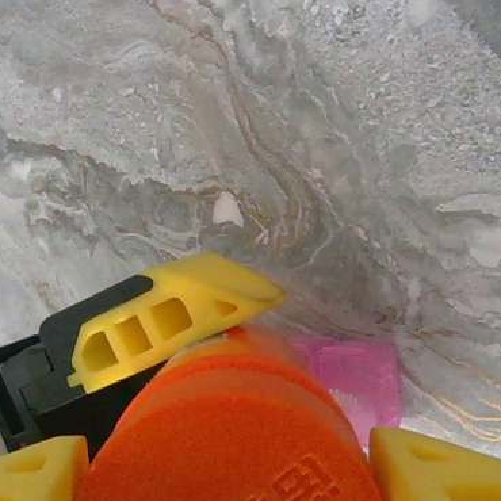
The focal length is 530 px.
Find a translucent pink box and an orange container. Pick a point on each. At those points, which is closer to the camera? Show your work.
Translucent pink box: at (358, 370), depth ≈ 20.9 cm
Orange container: at (232, 475), depth ≈ 7.7 cm
Depths: 7.7 < 20.9
Closer to the camera: orange container
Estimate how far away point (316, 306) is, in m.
0.245
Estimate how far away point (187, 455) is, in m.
0.077
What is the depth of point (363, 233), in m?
0.223
